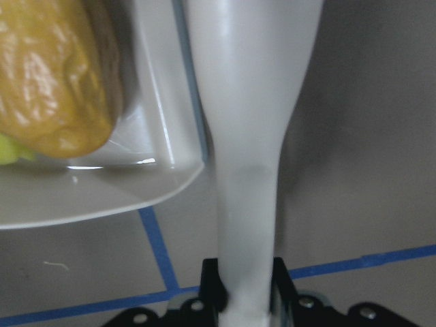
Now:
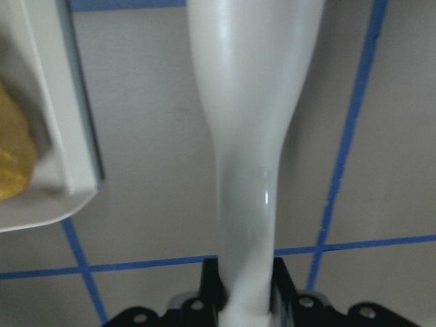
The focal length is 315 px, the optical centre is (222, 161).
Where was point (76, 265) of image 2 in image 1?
[164, 288]
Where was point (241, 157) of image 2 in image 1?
moved
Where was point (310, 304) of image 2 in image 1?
on the gripper
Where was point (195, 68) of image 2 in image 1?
moved
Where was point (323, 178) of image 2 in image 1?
out of view
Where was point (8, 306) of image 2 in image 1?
out of view
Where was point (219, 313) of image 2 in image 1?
moved
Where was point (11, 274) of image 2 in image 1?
[85, 305]
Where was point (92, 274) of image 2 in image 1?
hidden
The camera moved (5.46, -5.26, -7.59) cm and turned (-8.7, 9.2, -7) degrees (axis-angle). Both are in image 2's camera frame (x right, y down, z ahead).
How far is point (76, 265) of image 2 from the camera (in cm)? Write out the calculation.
In image 1: (164, 288)
Lens distortion: small
Corrected for the turn = (164, 288) rotated by (8.7, -9.2, 7) degrees = (101, 229)
Shift in y = 229 - 265 = -36 px
Pixels from centre = 229 - 161 = 68 px
Depth = (focal length * move down - pixels from centre * move ahead) / shift = (315 * (-5.26) - 68 * (-7.59)) / (-36) = (-1656.9 - (-516.12)) / (-36) = -1140.78 / (-36) = 31.7 cm
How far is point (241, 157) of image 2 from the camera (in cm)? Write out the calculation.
In image 1: it moved, so can't triangulate
Depth by eye ≈ 11.3 cm
